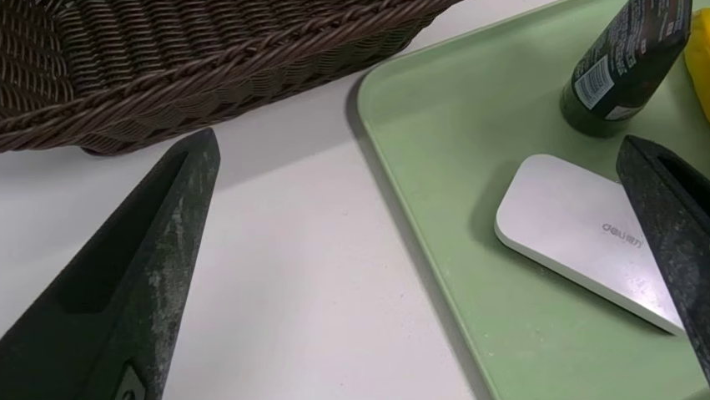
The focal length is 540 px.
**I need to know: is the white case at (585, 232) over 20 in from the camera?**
No.

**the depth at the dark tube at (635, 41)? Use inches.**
Around 10.6 in.

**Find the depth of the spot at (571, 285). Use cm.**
Around 31.4 cm.

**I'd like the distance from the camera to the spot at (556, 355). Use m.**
Around 0.301 m.

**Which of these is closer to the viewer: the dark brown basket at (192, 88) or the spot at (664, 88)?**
The dark brown basket at (192, 88).

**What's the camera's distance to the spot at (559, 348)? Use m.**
Around 0.302 m.

